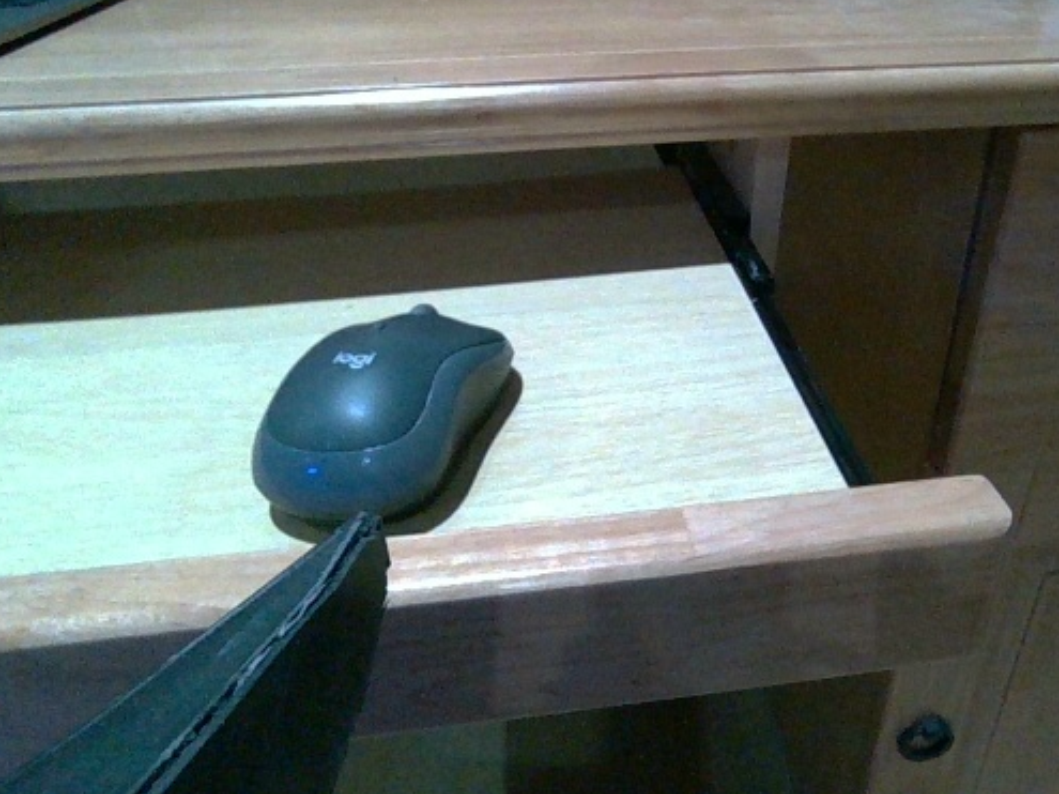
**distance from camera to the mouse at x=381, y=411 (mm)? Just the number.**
217

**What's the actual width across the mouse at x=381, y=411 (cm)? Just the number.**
5.2

